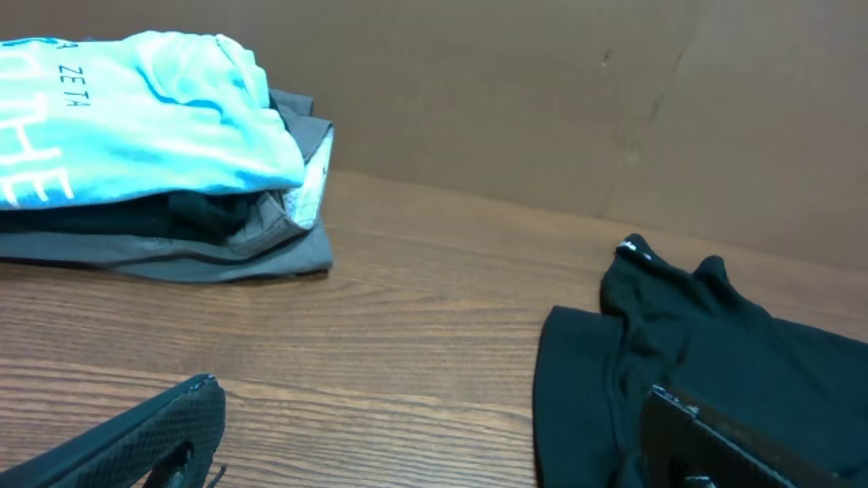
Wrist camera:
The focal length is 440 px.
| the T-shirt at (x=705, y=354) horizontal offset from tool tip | 10.4in right. |
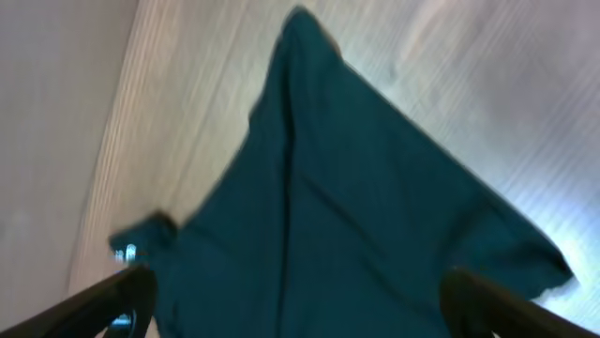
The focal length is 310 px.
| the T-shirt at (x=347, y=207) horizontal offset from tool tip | 2.4in right. |
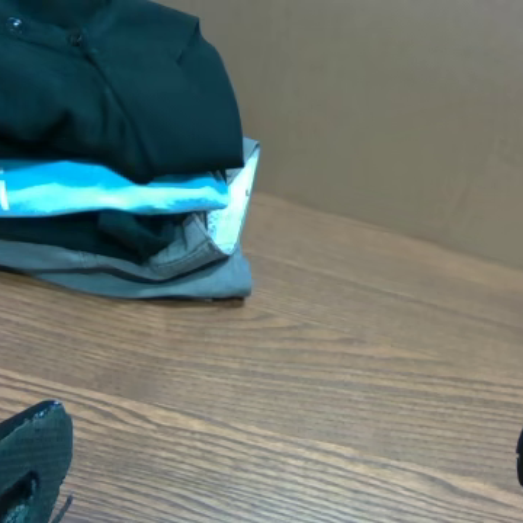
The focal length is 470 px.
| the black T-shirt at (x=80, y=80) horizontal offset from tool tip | 5.6in left. |
